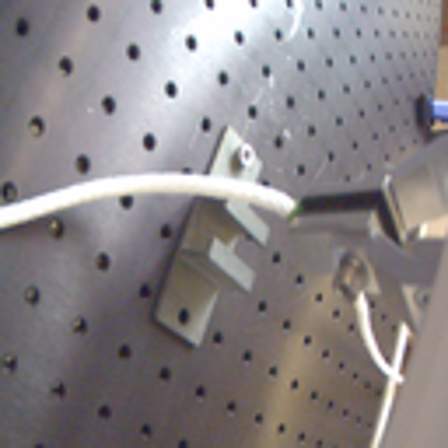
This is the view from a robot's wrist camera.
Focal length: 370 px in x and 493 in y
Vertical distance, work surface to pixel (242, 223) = 2.9 centimeters
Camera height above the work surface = 16.5 centimeters
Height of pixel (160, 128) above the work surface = 0.0 centimeters
